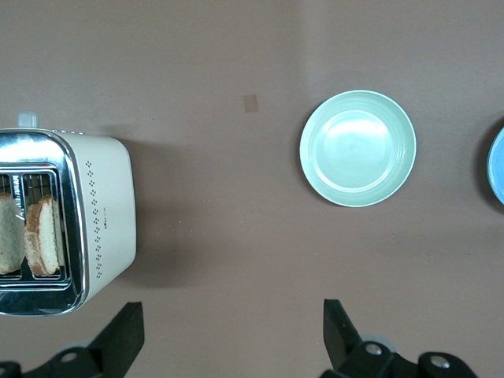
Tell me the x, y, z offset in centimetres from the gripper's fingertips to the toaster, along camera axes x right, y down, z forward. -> (-21.6, -9.2, 22.4)
